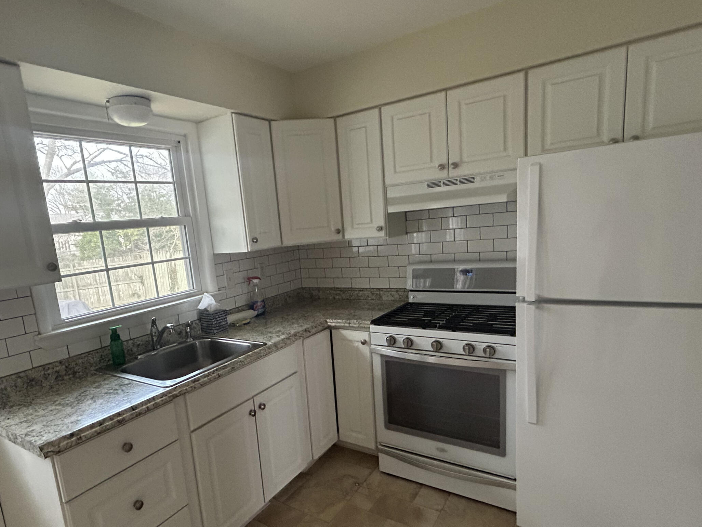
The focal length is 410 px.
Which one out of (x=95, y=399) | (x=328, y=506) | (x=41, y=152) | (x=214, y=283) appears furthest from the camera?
(x=214, y=283)

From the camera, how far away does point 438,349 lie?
2.09 metres

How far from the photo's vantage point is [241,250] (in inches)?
93.0

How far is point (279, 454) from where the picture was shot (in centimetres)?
206

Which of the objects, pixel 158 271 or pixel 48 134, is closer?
pixel 48 134

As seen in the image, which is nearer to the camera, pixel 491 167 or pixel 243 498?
pixel 243 498

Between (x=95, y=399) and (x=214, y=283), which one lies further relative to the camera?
(x=214, y=283)

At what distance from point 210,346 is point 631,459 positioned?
6.38 feet

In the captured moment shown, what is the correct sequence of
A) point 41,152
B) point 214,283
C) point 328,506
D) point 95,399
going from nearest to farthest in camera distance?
point 95,399, point 41,152, point 328,506, point 214,283

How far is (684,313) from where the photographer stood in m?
1.51

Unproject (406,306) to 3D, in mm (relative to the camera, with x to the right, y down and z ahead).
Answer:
(327, 281, 2610)

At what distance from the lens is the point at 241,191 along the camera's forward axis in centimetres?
232

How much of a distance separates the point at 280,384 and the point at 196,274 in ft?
2.88

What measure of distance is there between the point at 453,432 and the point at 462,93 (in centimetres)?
173

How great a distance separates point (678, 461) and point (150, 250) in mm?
2496

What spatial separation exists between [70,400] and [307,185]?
1.73 meters

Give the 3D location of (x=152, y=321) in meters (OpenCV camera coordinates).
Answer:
(-1.01, 0.30, 1.98)

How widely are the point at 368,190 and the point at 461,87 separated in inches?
28.0

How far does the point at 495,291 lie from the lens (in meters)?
2.46

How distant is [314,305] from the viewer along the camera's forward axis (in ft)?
9.65

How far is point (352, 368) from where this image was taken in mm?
2436

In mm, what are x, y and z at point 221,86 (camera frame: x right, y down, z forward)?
(-692, -909, 2198)

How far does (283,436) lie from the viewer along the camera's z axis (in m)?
2.10
